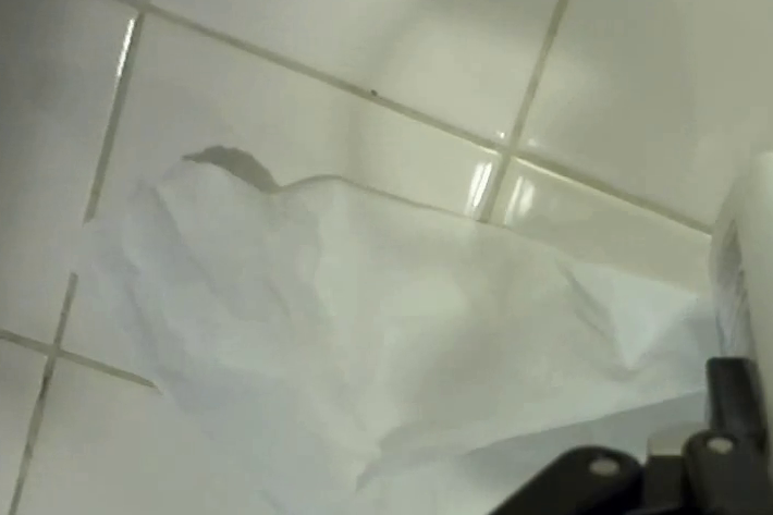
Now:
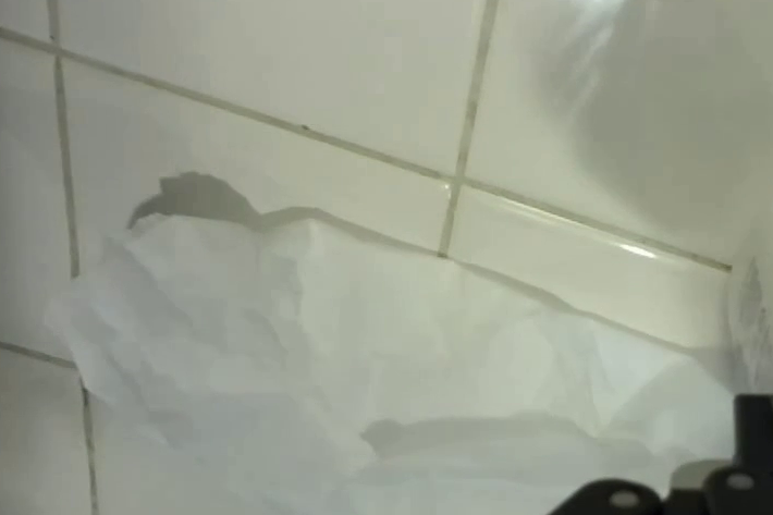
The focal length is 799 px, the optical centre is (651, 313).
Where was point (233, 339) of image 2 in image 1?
[255, 298]
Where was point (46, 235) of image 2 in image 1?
[67, 193]
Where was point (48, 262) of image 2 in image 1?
[58, 224]
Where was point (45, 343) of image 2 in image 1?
[19, 321]
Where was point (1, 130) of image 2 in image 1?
[58, 79]
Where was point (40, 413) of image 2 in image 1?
out of view
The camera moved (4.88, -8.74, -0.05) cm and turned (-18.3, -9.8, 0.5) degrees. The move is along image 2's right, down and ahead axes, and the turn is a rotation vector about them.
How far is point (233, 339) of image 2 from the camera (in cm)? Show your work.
In image 1: (255, 298)
Lens distortion: small
Without the rotation = (255, 298) rotated by (18.3, 9.8, -0.5) degrees = (396, 45)
Parallax in y = 45 - 339 = -294 px
Pixels from centre = 45 - 313 = -268 px
Depth = (focal length · move down - pixels from centre · move ahead) / parallax = (799 · (-8.74) - (-268) · (-0.05)) / (-294) = (-6983.26 - 13.4) / (-294) = -6996.66 / (-294) = 23.8 cm
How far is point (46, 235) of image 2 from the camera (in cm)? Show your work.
In image 1: (67, 193)
Lens distortion: small
Without the rotation = (67, 193) rotated by (18.3, 9.8, -0.5) degrees = (209, -58)
Parallax in y = -58 - 235 = -293 px
Pixels from centre = -58 - 313 = -371 px
Depth = (focal length · move down - pixels from centre · move ahead) / parallax = (799 · (-8.74) - (-371) · (-0.05)) / (-293) = (-6983.26 - 18.55) / (-293) = -7001.81 / (-293) = 23.9 cm
